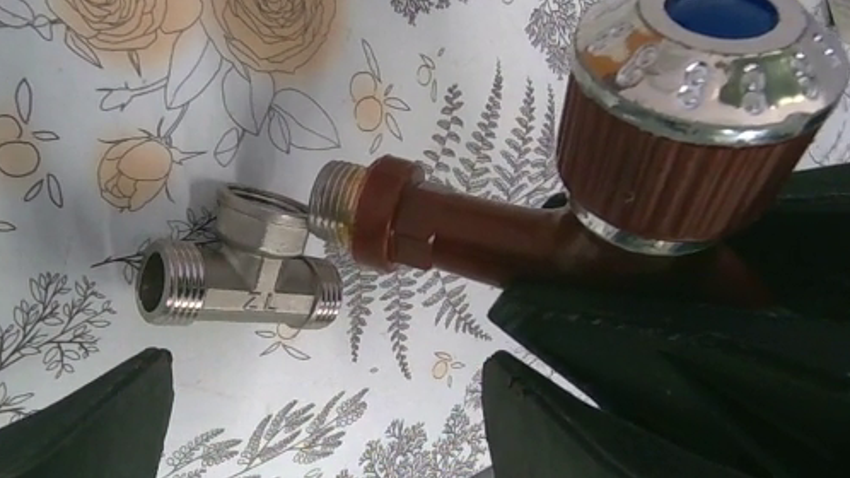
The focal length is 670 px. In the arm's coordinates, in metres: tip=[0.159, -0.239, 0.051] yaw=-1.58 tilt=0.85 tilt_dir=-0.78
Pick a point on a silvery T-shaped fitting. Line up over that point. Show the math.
Silvery T-shaped fitting: at (258, 280)
Going straight down, the gripper lands at: (259, 329)
Offset right in the picture ≈ 0.000 m
Offset up in the picture ≈ 0.014 m
Picture right, in the arm's axes = (cos(yaw), sin(yaw)) = (cos(-1.58), sin(-1.58)) = (-0.009, -1.000)
Picture up, in the arm's axes = (-sin(yaw), cos(yaw)) = (1.000, -0.009)
Move = offset right × picture right + offset up × picture up = 0.000 × (-0.009, -1.000) + 0.014 × (1.000, -0.009) = (0.014, 0.000) m
Goal = tip + move = (0.159, -0.239) + (0.014, 0.000) = (0.173, -0.239) m
Length of the move = √(0.014² + 0.000²) = 0.014 m
Lined up before moving (within 0.02 m)? 0.014 < 0.02, so yes
